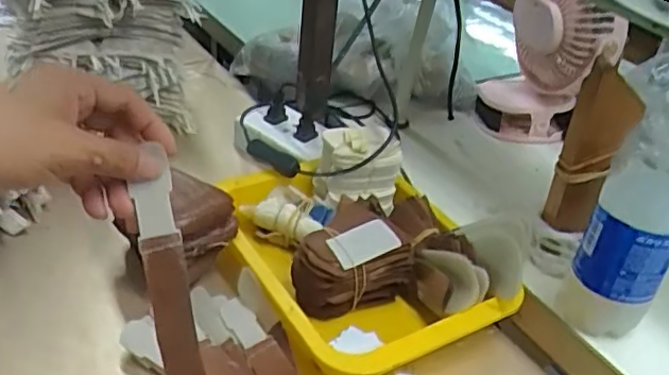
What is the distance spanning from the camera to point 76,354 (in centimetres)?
47.3

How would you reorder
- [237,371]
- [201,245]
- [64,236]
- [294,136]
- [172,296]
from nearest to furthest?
[172,296] → [237,371] → [201,245] → [64,236] → [294,136]

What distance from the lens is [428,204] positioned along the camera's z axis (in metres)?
0.600

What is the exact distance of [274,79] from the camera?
822 mm

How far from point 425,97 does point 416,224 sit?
0.226 metres

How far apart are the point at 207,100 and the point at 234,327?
1.342 feet

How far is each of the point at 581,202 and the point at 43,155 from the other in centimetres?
41.0

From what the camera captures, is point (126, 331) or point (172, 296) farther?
point (126, 331)

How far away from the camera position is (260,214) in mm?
594

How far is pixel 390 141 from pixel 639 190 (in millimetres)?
227

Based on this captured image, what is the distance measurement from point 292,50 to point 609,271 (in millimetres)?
477

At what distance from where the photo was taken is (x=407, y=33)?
2.504 feet

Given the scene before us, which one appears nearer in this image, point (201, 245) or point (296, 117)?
point (201, 245)

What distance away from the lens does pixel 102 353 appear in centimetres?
47.2

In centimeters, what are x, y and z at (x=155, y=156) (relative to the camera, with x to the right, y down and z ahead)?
(-10.2, -1.8, 36.0)

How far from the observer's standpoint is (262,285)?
1.648 ft

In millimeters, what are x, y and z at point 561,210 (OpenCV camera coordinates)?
(191, 20, 532)

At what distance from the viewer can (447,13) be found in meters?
0.808

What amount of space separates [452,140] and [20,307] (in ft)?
1.534

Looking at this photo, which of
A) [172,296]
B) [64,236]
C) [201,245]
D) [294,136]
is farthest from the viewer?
[294,136]

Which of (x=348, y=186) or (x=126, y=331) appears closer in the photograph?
(x=126, y=331)

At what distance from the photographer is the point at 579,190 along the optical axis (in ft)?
1.700

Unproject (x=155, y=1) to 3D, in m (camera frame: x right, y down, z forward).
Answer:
(-0.191, -0.198, 0.671)
